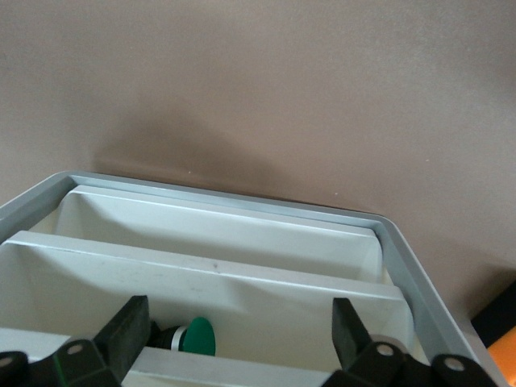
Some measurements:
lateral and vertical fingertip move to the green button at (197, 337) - Left 3.1 centimeters / down 3.3 centimeters.
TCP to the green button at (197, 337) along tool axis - 3.7 centimeters.
